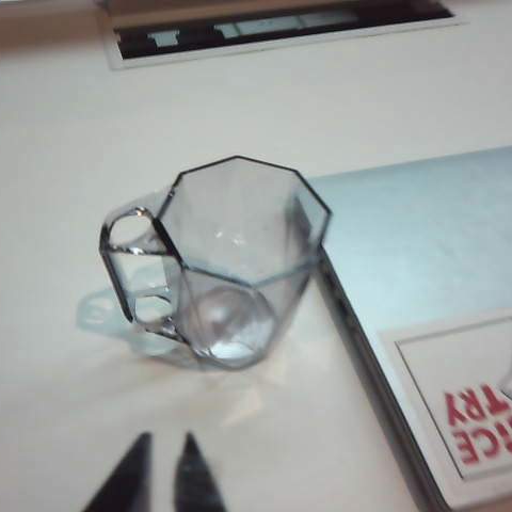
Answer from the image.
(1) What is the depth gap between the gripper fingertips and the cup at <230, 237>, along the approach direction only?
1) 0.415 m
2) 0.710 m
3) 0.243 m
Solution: 3) 0.243 m
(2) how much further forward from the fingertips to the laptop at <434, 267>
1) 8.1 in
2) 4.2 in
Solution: 1) 8.1 in
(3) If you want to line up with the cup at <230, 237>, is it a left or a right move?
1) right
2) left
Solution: 1) right
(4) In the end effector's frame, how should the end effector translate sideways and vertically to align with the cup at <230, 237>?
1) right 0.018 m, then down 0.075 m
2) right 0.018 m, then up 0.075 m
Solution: 1) right 0.018 m, then down 0.075 m
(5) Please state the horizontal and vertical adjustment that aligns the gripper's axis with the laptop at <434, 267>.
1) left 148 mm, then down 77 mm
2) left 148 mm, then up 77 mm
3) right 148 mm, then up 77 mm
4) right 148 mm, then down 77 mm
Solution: 4) right 148 mm, then down 77 mm
